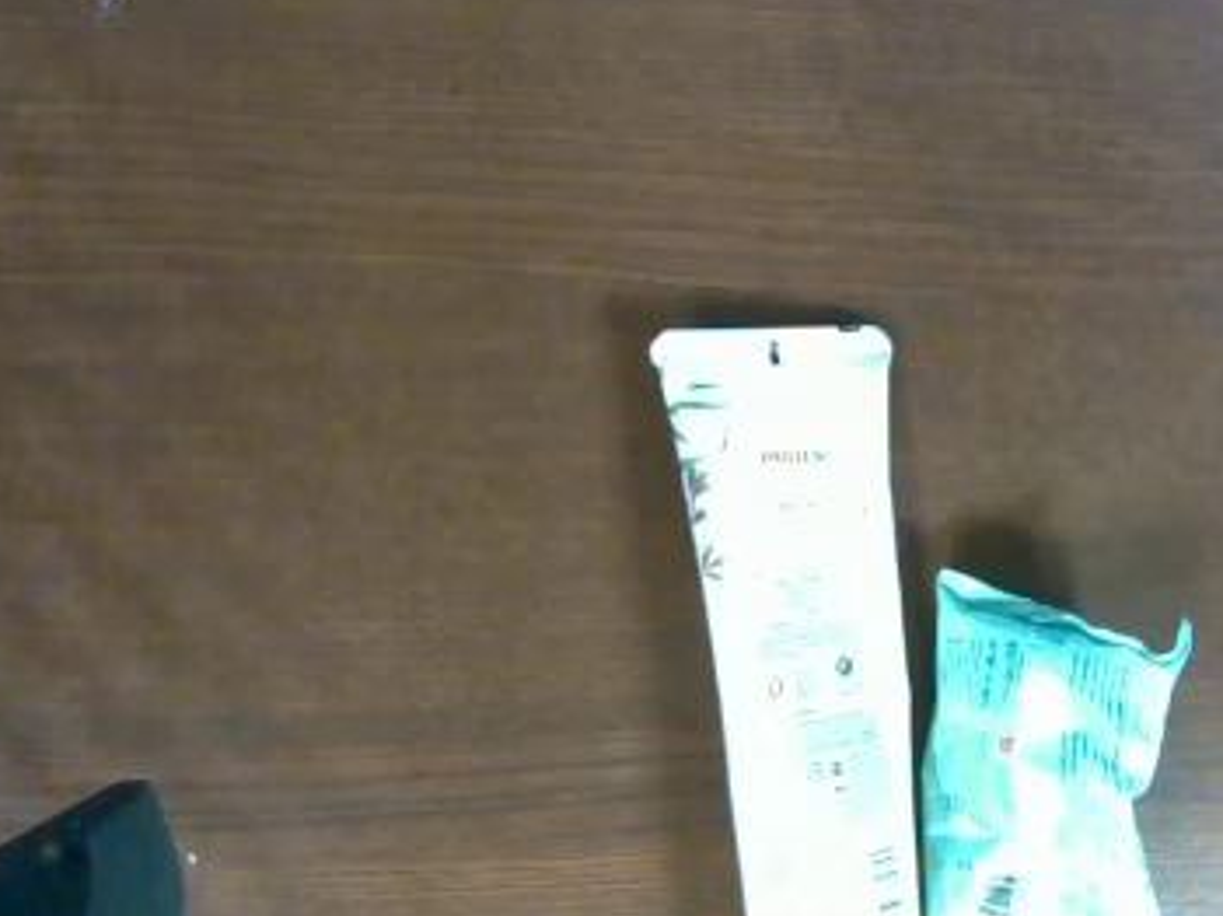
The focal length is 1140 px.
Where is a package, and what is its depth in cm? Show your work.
Position in the image: (1043, 753)
Endpoints: (923, 776), (1143, 789)
Apparent span = sqrt((1143 - 923)^2 + (789 - 776)^2) = 220 px
True span: about 6.4 cm
Depth = focal length * true span / apparent span = 1140 * 6.4 / 220 = 33.2 cm
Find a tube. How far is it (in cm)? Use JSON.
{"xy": [777, 389], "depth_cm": 34.0}
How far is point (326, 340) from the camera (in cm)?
34.2
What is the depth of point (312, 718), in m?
0.339
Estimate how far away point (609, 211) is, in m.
0.355
